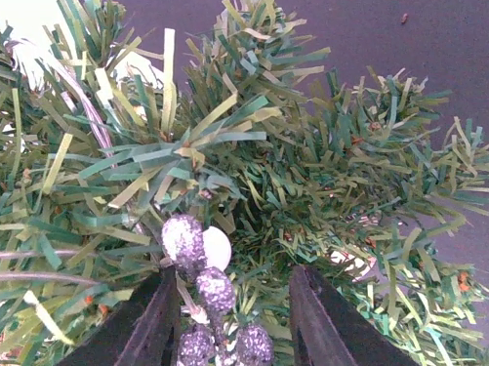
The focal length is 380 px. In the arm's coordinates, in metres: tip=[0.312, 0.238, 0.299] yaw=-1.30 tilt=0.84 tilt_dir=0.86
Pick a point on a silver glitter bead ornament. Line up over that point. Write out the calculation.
Silver glitter bead ornament: at (254, 345)
Spot straight below the gripper: (234, 285)
Error right in the picture ≈ 0.005 m
Error up in the picture ≈ -0.014 m
Picture right, in the arm's axes = (cos(yaw), sin(yaw)) = (cos(-1.30), sin(-1.30)) = (0.267, -0.964)
Picture up, in the arm's axes = (-sin(yaw), cos(yaw)) = (0.964, 0.267)
Move = error right · picture right + error up · picture up = 0.005 · (0.267, -0.964) + (-0.014) · (0.964, 0.267) = (-0.012, -0.009) m
New position = tip + move = (0.312, 0.238) + (-0.012, -0.009) = (0.300, 0.229) m
Distance to move = √((-0.012)² + (-0.009)²) = 0.015 m
Lined up before moving (within 0.02 m)? 0.015 < 0.02, so yes
